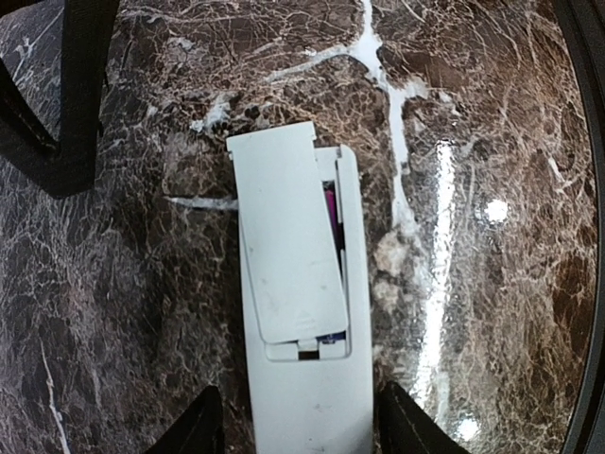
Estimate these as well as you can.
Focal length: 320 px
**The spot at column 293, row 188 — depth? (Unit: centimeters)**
Looks like 9.0 centimeters.

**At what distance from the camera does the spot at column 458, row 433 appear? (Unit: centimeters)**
The depth is 9.3 centimeters.

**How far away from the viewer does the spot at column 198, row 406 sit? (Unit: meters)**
It's roughly 0.076 meters from the lens.

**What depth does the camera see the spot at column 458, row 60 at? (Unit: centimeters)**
Roughly 11.5 centimeters from the viewpoint.

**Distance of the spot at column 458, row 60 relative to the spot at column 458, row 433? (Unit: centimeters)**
It's about 15.1 centimeters.

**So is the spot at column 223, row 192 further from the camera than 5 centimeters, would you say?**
Yes

